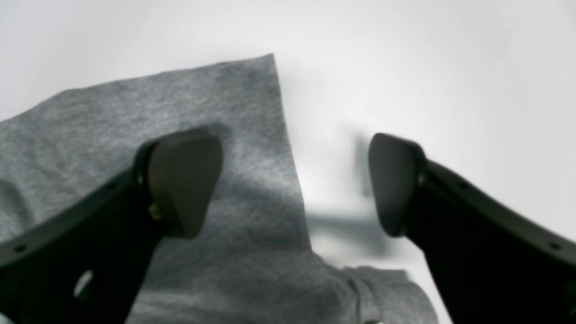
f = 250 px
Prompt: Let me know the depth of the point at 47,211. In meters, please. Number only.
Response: 0.139

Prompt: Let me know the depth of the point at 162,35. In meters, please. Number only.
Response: 0.147

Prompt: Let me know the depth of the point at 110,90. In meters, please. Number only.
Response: 0.143

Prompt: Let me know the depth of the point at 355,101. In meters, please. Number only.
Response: 0.155

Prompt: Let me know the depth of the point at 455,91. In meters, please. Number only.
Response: 0.159

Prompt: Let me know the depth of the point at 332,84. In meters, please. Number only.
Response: 0.154

